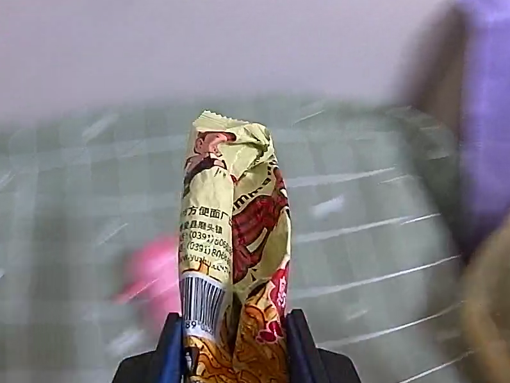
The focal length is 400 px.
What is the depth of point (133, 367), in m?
0.090
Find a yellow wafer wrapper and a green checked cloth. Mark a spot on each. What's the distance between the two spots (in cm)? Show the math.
Yellow wafer wrapper: pixel (234, 230), depth: about 12.2 cm
Green checked cloth: pixel (2, 317), depth: about 21.9 cm
Gap in the image plane: about 15.7 cm
Depth gap = 21.9 - 12.2 = 9.7 cm
Distance = sqrt(gap in the image plane^2 + depth gap^2) = sqrt(15.7^2 + 9.7^2) = 18.5 cm
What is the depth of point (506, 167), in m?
0.359
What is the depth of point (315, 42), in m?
0.333
